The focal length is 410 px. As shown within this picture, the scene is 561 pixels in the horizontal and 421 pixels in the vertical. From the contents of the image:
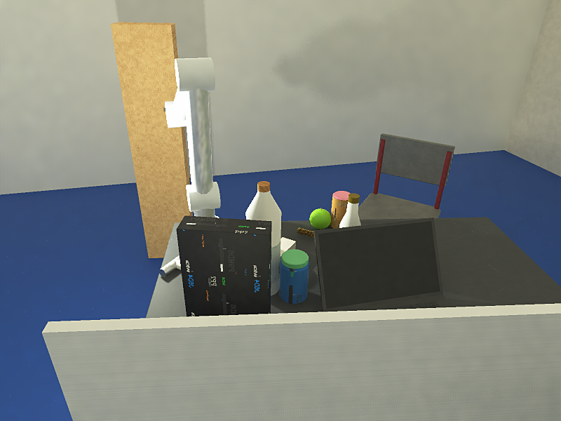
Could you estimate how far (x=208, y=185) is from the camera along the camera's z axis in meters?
1.258

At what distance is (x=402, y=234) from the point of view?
42.34 inches

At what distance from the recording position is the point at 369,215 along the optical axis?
7.709 ft

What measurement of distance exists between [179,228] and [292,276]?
0.335 meters

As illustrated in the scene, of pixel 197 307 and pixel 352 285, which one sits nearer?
pixel 197 307

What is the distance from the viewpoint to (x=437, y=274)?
1.089m

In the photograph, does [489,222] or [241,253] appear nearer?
[241,253]

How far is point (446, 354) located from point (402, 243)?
0.490 meters

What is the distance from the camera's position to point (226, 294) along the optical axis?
0.870 meters

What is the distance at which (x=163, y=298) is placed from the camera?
3.508ft

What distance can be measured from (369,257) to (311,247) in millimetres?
276

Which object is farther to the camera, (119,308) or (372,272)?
(119,308)

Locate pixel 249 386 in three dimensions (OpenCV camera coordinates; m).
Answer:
(-0.046, 0.262, 0.609)

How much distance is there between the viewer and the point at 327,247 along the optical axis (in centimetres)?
103.0

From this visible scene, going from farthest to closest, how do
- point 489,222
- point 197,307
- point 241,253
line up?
point 489,222 → point 197,307 → point 241,253

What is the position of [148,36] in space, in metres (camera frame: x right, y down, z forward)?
(-0.672, -0.883, 2.073)

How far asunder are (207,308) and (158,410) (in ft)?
0.952

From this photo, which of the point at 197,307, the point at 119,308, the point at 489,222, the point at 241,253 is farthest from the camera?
the point at 119,308

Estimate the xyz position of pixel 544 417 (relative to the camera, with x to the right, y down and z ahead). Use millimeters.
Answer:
(454, 355, 701)

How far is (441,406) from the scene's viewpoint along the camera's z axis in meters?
0.666

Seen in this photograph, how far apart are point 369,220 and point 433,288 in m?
0.417

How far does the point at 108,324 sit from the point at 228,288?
339mm

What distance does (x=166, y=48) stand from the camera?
6.904ft
